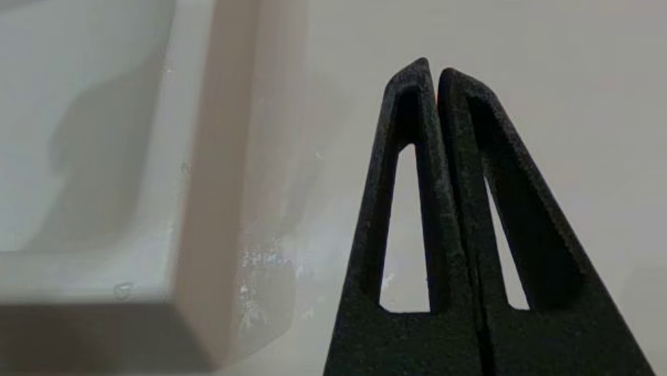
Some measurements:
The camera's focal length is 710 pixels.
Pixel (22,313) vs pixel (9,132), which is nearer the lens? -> Pixel (22,313) sits closer.
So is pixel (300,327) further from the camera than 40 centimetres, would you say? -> Nope
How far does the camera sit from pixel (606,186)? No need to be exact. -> It's about 27 centimetres away.
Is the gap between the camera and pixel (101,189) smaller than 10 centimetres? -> Nope
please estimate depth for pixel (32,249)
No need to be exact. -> Roughly 30 centimetres from the viewpoint.
